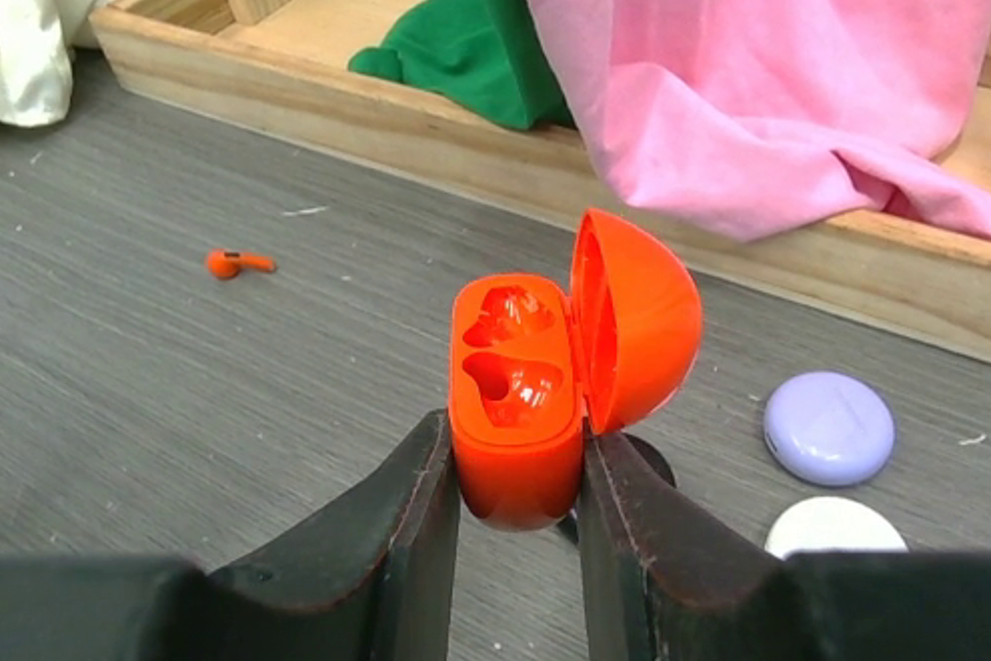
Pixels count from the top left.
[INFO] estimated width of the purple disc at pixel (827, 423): 1.9 inches
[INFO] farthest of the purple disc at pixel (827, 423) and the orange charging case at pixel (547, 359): the purple disc
